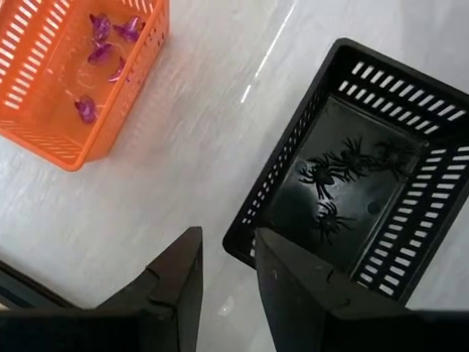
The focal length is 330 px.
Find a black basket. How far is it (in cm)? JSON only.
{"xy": [397, 136], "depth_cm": 24.5}
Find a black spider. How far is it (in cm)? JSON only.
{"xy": [330, 223], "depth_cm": 24.8}
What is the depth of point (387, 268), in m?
0.21
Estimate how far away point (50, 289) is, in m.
0.28
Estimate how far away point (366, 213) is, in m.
0.24
